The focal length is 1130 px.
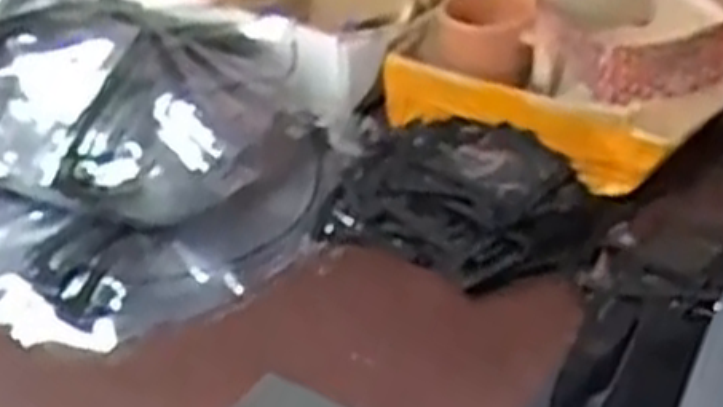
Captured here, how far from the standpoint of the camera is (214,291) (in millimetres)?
817

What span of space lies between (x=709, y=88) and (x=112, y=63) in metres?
0.501

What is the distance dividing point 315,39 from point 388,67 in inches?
2.73

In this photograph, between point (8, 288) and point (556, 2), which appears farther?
point (556, 2)

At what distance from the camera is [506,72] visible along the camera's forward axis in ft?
3.241

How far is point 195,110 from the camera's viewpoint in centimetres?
82.3

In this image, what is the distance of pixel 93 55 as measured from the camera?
862 mm

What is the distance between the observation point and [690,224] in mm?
822

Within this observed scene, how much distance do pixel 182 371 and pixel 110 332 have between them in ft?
0.265

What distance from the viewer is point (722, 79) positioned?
0.969 meters

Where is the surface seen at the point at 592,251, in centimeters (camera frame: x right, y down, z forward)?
(16.5, 3.4, 80.1)

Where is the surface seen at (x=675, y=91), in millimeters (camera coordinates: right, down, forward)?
(274, -97, 977)

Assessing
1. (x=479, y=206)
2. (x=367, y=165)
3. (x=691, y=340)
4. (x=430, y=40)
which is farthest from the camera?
(x=430, y=40)

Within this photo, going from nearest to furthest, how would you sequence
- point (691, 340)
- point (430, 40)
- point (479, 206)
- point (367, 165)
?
1. point (691, 340)
2. point (479, 206)
3. point (367, 165)
4. point (430, 40)

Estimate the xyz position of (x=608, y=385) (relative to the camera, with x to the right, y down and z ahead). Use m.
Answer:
(0.145, 0.107, 0.655)

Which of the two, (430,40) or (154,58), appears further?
(430,40)

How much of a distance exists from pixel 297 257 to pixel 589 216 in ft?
0.742

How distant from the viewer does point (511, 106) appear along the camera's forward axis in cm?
87.3

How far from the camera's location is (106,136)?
82.3cm

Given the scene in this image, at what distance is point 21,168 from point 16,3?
0.294 meters

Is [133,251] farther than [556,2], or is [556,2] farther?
[556,2]

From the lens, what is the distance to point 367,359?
764 mm

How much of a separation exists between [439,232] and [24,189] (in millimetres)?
313
